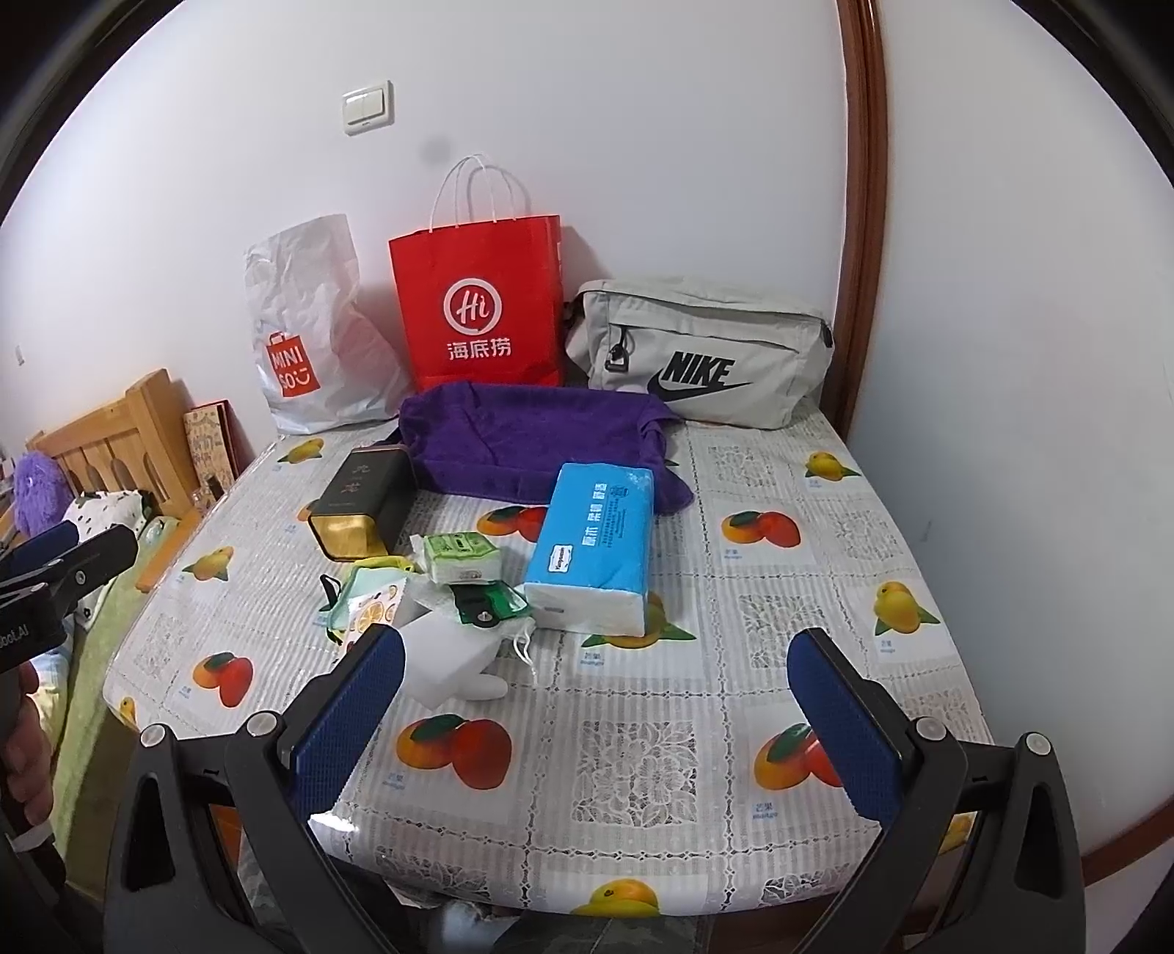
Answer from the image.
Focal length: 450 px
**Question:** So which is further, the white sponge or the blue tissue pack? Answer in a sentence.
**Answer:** That would be the blue tissue pack.

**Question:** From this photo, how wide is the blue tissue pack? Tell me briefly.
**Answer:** roughly 89 mm

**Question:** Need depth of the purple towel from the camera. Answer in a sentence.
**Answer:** It's 586 mm away.

